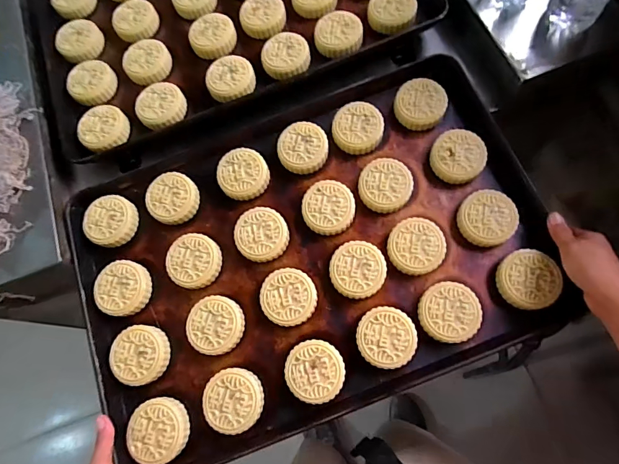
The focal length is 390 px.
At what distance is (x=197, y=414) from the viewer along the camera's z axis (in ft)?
1.626

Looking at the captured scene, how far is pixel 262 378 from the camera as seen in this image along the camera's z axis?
19.48 inches

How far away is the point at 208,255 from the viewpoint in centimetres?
52.2

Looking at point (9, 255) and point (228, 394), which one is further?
point (9, 255)

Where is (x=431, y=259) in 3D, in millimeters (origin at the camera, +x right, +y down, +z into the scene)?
(153, 35, 494)

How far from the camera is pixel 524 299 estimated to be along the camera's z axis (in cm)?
47.5

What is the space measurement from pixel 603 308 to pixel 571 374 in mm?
971

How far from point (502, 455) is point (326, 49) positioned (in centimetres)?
129.6

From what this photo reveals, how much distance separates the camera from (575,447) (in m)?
1.158

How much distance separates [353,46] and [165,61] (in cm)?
29.3

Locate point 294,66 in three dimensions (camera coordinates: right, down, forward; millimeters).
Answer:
(-21, -241, 576)

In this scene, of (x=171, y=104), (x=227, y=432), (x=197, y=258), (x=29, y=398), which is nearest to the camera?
(x=227, y=432)

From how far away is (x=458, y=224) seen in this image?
1.712 feet

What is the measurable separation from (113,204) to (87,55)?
0.279 m

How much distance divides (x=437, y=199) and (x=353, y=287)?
0.172m

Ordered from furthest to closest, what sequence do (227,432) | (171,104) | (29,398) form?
(29,398) → (171,104) → (227,432)

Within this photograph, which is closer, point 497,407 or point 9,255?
point 9,255

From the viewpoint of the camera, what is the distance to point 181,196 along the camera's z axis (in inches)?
21.54

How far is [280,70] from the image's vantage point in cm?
57.6

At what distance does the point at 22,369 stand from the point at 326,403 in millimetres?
1778

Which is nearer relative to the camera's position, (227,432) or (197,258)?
(227,432)

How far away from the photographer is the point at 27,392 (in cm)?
169.7

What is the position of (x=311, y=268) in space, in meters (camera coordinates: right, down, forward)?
(0.002, 0.049, 0.526)
